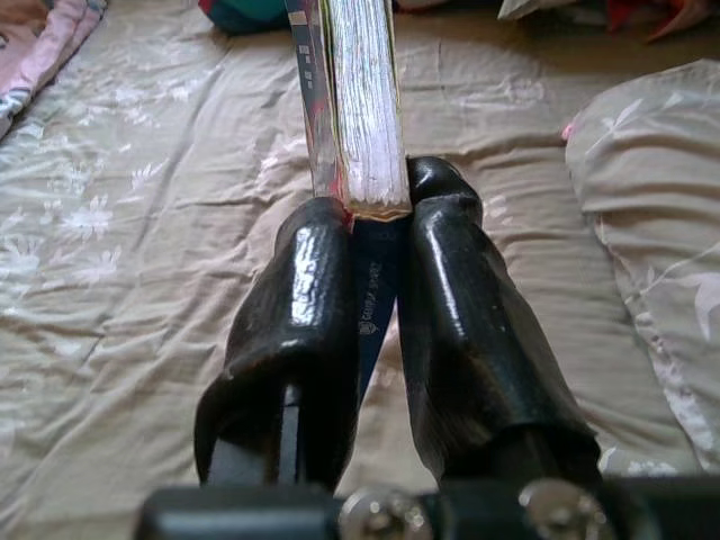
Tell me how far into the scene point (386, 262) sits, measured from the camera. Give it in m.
0.08 m.
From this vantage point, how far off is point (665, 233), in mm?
410 mm.
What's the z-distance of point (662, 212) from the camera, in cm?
42 cm.
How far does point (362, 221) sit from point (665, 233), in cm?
44 cm.
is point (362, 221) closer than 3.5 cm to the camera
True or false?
False.
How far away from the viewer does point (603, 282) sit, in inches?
19 in.
